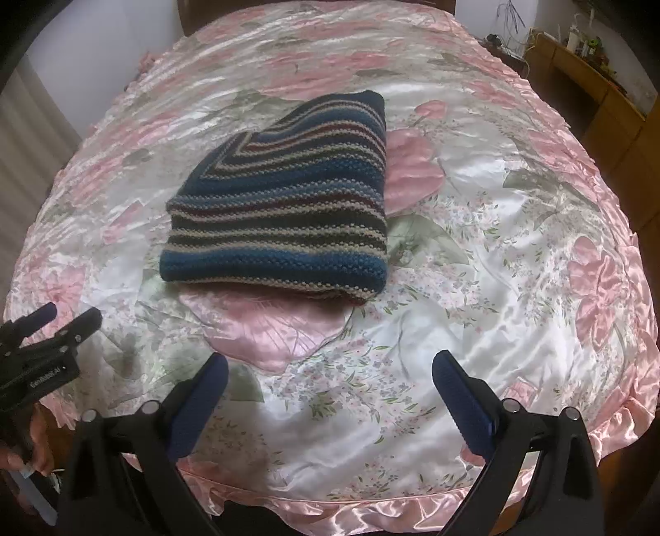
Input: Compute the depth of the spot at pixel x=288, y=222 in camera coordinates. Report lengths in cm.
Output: About 22.9 cm.
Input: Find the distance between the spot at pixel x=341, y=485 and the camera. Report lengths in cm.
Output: About 17.8 cm.
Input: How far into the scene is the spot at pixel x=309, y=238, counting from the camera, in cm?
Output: About 21.8 cm.
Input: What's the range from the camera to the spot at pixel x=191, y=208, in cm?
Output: About 24.8 cm.
